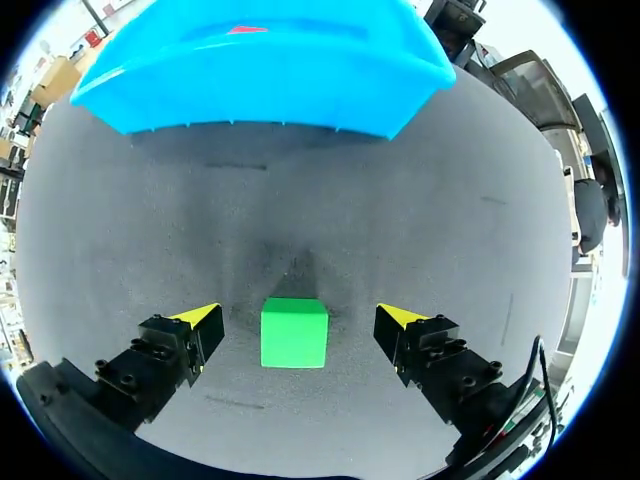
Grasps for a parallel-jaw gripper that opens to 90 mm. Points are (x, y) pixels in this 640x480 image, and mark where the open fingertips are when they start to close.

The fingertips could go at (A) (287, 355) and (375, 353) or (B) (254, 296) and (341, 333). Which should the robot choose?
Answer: B

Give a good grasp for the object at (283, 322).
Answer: [[247, 323], [342, 325]]

